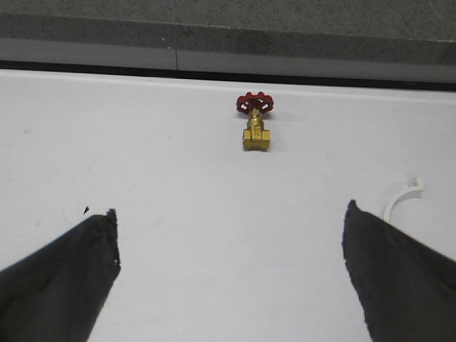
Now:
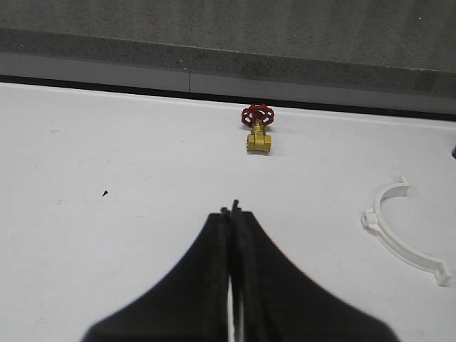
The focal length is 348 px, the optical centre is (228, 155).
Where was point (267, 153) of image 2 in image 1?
[266, 150]
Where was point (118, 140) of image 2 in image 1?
[98, 140]
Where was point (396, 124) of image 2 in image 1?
[414, 101]
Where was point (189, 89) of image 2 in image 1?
[177, 67]
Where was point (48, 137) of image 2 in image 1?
[20, 141]
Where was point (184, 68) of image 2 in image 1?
[168, 47]
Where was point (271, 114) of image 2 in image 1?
[270, 102]
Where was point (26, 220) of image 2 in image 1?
[2, 251]
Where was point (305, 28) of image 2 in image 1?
out of view
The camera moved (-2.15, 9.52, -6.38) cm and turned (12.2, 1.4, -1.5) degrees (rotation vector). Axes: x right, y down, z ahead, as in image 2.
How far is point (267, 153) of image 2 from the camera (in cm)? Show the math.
Same point in image 1: (266, 150)
Lens distortion: small
Without the rotation = (266, 150) rotated by (-12.2, -1.4, 1.5) degrees = (257, 226)
Disparity in y = 226 - 153 = 73 px
Pixels from centre = 226 - 155 = 71 px
Depth = (focal length · move down - pixels from centre · move ahead) / disparity = (348 · 9.52 - 71 · (-6.38)) / 73 = (3312.96 - (-452.98)) / 73 = 3765.94 / 73 = 51.6 cm
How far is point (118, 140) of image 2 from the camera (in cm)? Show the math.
Same point in image 1: (98, 140)
Lens distortion: small
Without the rotation = (98, 140) rotated by (-12.2, -1.4, 1.5) degrees = (86, 211)
Disparity in y = 211 - 140 = 71 px
Pixels from centre = 211 - 155 = 56 px
Depth = (focal length · move down - pixels from centre · move ahead) / disparity = (348 · 9.52 - 56 · (-6.38)) / 71 = (3312.96 - (-357.28)) / 71 = 3670.24 / 71 = 51.7 cm
